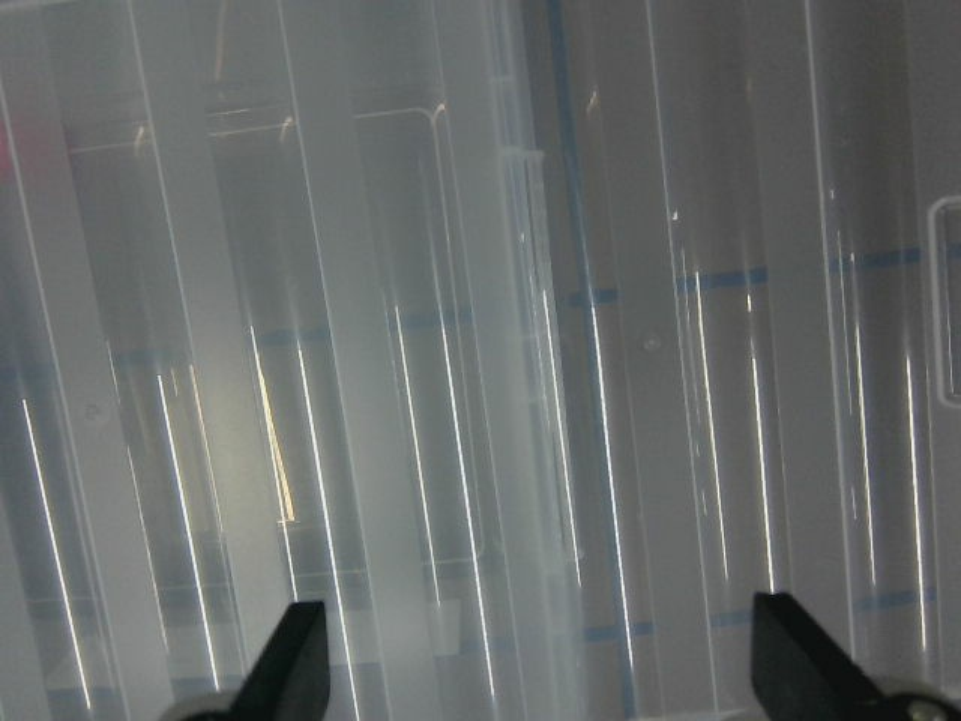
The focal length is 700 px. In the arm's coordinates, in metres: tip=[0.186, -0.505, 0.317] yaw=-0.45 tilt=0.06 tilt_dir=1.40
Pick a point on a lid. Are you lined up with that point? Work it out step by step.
Lid: at (452, 377)
Where the gripper would land: (510, 418)
Offset right in the picture ~ -0.034 m
Offset up in the picture ~ 0.034 m
Picture right, in the arm's axes = (cos(yaw), sin(yaw)) = (cos(-0.45), sin(-0.45)) = (0.900, -0.435)
Picture up, in the arm's axes = (-sin(yaw), cos(yaw)) = (0.435, 0.900)
Move = offset right * picture right + offset up * picture up = -0.034 * (0.900, -0.435) + 0.034 * (0.435, 0.900) = (-0.016, 0.045) m
Goal = tip + move = (0.186, -0.505) + (-0.016, 0.045) = (0.170, -0.460) m
Distance to move = sqrt((-0.016)**2 + 0.045**2) = 0.048 m
Lined up (within 0.02 m)? 0.048 >= 0.02, so no
